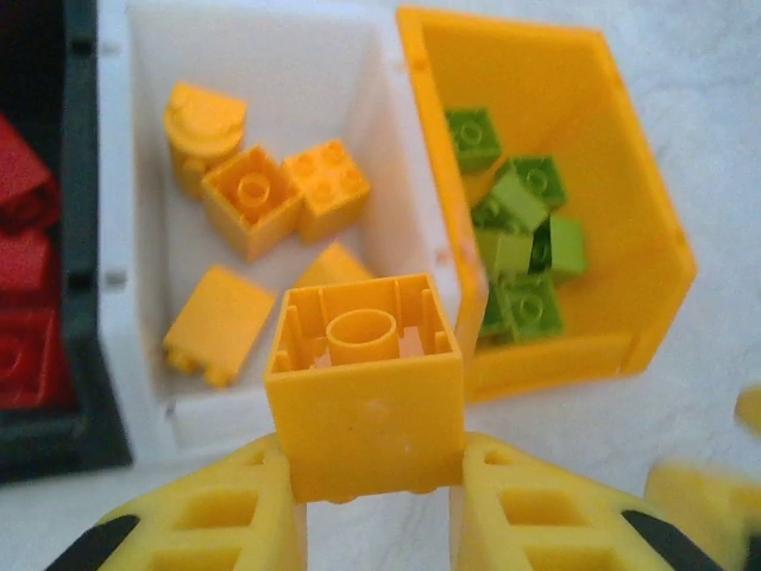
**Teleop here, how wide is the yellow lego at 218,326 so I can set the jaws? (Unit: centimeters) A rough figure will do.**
3 cm

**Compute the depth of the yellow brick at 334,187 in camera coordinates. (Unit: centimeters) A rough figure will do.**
22 cm

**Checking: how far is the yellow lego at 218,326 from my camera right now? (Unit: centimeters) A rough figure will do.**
19 cm

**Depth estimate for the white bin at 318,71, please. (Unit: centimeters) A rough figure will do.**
23 cm

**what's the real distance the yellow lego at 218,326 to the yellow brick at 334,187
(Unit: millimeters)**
82 mm

